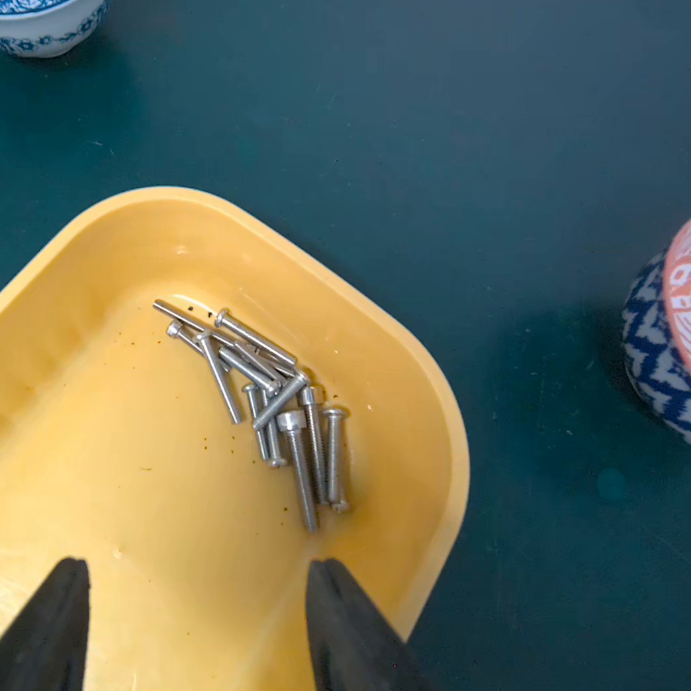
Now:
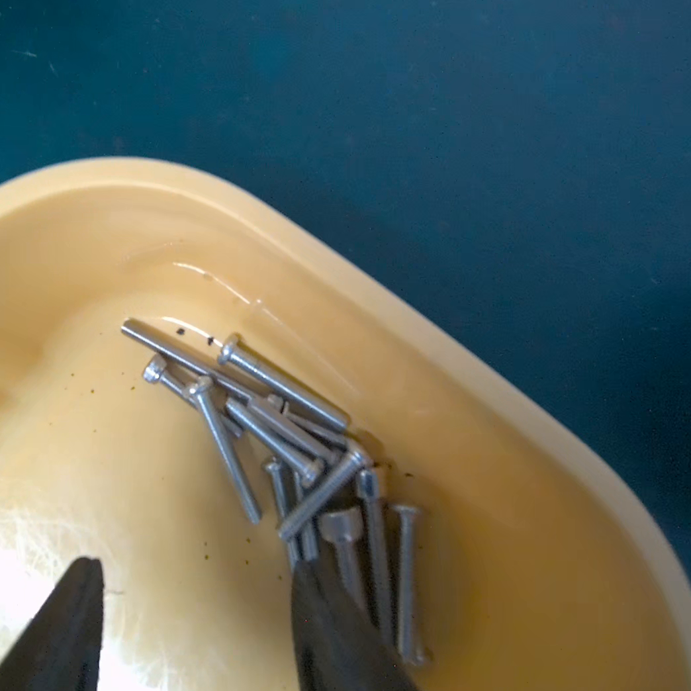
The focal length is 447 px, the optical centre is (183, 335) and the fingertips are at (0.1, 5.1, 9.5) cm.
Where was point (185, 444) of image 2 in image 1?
[193, 375]
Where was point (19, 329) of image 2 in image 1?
[94, 299]
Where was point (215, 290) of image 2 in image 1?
[214, 279]
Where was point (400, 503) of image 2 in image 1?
[330, 408]
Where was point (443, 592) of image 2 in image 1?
[359, 467]
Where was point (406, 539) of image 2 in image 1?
[333, 428]
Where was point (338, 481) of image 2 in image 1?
[291, 392]
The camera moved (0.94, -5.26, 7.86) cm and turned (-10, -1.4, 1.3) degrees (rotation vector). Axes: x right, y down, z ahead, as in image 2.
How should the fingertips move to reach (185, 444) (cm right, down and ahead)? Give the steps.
In image 1: (193, 375)
Lens distortion: small
Without the rotation = (193, 375) rotated by (10, 1.4, -1.3) degrees = (204, 296)
Parallax in y = 296 − 444 = -148 px
Pixels from centre = 296 − 335 = -39 px
Depth = (focal length × move down − pixels from centre × move ahead) ÷ parallax = (447 × (-5.26) − (-39) × 7.86) ÷ (-148) = (-2351.22 − (-306.54)) ÷ (-148) = -2044.68 ÷ (-148) = 13.8 cm
Right of the camera ≈ 0.1 cm
Down from the camera ≈ 3.1 cm
Offset = (right, down, depth) − fingertips = (0.1, 3.1, 13.8) − (0.1, 5.1, 9.5) = (0.0, -2.0, 4.3) cm
Between the fingers? no
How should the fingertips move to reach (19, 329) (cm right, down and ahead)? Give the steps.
In image 1: (94, 299)
Lens distortion: small
Without the rotation = (94, 299) rotated by (10, 1.4, -1.3) degrees = (101, 221)
Parallax in y = 221 − 329 = -108 px
Pixels from centre = 221 − 335 = -114 px
Depth = (focal length × move down − pixels from centre × move ahead) ÷ parallax = (447 × (-5.26) − (-114) × 7.86) ÷ (-108) = (-2351.22 − (-896.04)) ÷ (-108) = -1455.18 ÷ (-108) = 13.5 cm
Right of the camera = (x − centre x) × depth ÷ focal length = (19 − 183) × 13.5 ÷ 447 = -5.0 cm
Down from the camera = (y − centre y) × depth ÷ focal length = (329 − 335) × 13.5 ÷ 447 = -0.2 cm
Offset = (right, down, depth) − fingertips = (-5.0, -0.2, 13.5) − (0.1, 5.1, 9.5) = (-5.1, -5.3, 4.0) cm
Between the fingers? no
